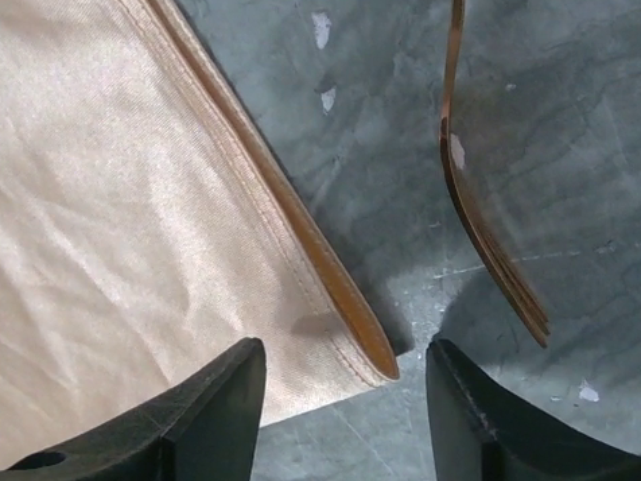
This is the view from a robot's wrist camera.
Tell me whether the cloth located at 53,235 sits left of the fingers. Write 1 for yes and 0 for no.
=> 1
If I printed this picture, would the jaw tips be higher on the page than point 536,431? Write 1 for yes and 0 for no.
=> 1.
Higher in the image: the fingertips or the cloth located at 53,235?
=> The cloth located at 53,235 is higher in the image.
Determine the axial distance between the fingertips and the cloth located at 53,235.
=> 1.8 inches along the approach axis.
